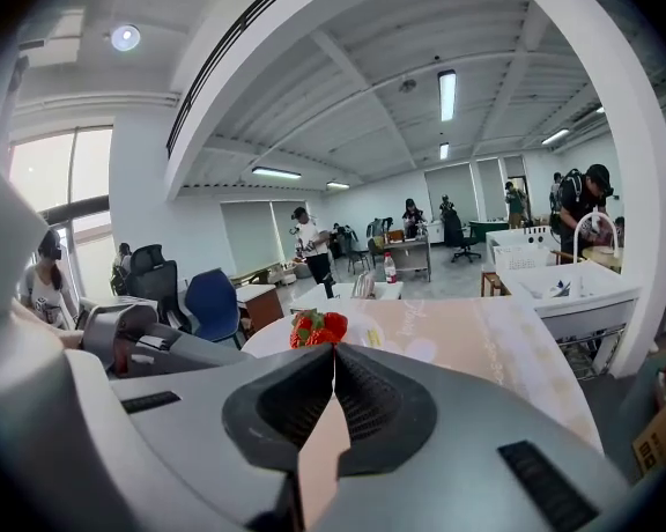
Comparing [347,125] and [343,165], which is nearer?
[347,125]

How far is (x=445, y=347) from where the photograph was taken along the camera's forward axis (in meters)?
0.282

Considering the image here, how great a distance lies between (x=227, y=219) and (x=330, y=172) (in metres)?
2.811

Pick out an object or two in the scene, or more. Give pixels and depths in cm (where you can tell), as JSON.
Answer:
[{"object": "plate", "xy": [265, 339]}, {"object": "strawberries", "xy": [319, 326], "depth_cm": 17.0}]

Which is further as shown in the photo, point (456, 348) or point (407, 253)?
point (407, 253)

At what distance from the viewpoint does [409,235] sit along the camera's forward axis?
305.8cm

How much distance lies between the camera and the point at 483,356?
0.735ft

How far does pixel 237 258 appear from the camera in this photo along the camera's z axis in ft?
13.240

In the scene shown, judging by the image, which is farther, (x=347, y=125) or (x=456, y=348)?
(x=347, y=125)

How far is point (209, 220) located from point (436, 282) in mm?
4860

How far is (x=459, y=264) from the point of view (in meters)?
3.147

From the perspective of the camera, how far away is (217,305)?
4.145 ft

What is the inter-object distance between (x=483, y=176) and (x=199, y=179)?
7.316 metres

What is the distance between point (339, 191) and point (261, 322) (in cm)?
424.0

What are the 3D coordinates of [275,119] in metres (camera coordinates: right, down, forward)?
(-0.799, -2.010, 1.896)

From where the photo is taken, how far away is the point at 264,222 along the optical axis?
4561mm

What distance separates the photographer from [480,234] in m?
3.779

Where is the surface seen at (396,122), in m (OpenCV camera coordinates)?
(1.114, -2.542, 2.423)
